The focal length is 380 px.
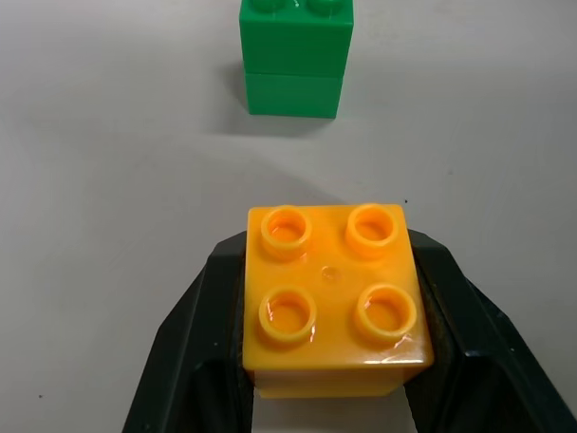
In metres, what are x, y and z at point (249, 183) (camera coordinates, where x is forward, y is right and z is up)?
(0.120, -0.012, 0.011)

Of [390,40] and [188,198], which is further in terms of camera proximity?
[390,40]

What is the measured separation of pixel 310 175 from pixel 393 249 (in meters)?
0.051

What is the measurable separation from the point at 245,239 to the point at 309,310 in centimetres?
2.8

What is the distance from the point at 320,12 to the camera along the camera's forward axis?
0.340 feet

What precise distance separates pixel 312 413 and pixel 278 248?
1.47 inches

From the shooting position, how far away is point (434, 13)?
15.8 centimetres

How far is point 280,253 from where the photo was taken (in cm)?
7.4

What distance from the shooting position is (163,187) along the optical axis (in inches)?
4.66

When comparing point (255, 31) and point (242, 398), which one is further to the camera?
point (255, 31)

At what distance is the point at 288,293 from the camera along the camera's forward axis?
6.9cm

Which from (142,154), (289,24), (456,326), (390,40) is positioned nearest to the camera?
(456,326)

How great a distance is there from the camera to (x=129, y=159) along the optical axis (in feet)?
0.405

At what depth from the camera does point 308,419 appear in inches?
3.11

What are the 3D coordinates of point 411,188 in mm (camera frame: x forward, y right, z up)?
(120, 39, 9)

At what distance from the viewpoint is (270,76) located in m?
0.120

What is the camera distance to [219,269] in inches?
2.97

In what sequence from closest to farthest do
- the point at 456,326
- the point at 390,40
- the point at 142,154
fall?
the point at 456,326 < the point at 142,154 < the point at 390,40

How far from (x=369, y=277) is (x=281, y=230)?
0.021m

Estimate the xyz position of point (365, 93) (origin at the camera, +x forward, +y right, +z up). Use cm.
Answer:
(13.7, 2.8, 4.5)

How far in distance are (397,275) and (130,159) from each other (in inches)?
3.69

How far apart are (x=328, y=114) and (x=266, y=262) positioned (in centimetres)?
7.4
